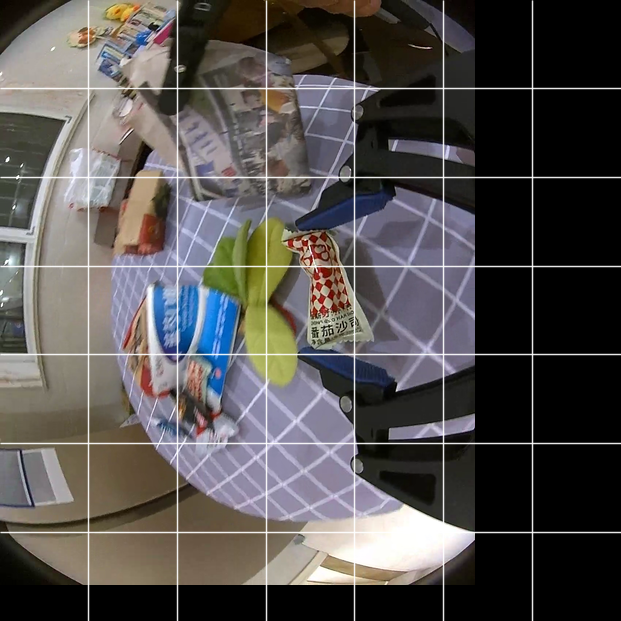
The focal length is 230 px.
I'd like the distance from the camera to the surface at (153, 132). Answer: 13.1 cm
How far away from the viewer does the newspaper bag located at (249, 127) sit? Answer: 11.8 cm
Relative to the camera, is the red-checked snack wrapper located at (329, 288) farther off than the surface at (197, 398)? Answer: No
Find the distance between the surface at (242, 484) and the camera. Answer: 17.4 cm
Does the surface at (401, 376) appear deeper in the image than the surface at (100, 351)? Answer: No
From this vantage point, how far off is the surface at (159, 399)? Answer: 27.9 cm
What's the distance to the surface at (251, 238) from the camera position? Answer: 15.9 cm
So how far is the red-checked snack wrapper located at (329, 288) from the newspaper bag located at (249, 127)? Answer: 11.2 cm
